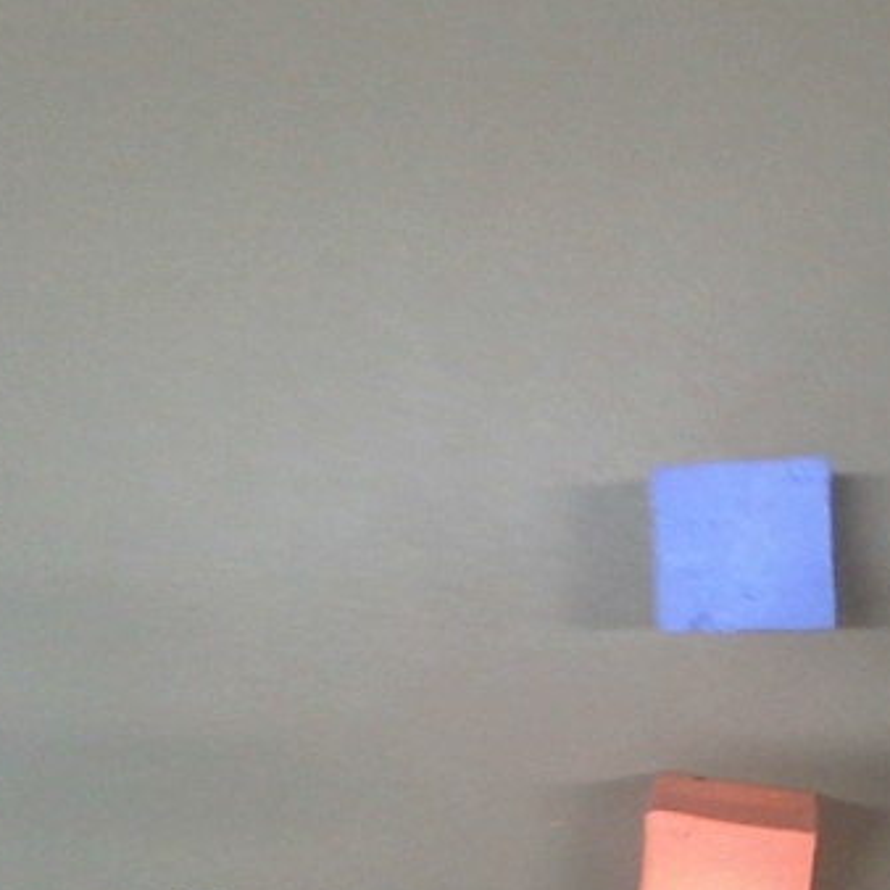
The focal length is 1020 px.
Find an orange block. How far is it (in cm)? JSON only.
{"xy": [730, 849], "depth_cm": 36.2}
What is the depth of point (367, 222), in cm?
43.0
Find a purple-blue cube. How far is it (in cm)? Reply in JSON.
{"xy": [741, 527], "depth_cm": 35.5}
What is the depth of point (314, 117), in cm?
43.2
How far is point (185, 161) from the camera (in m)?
0.442
